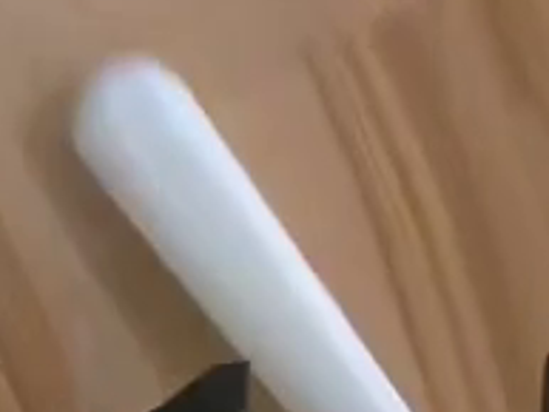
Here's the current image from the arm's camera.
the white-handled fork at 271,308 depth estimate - 13.6cm
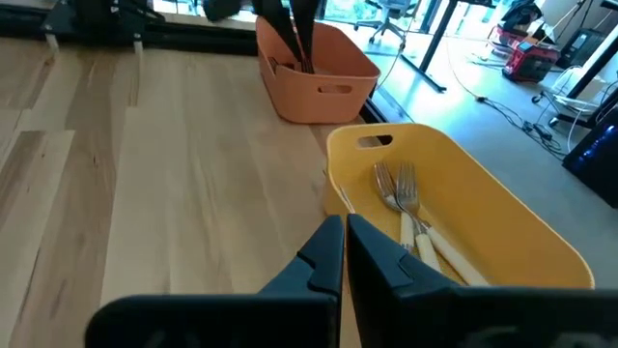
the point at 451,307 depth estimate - 3.8cm
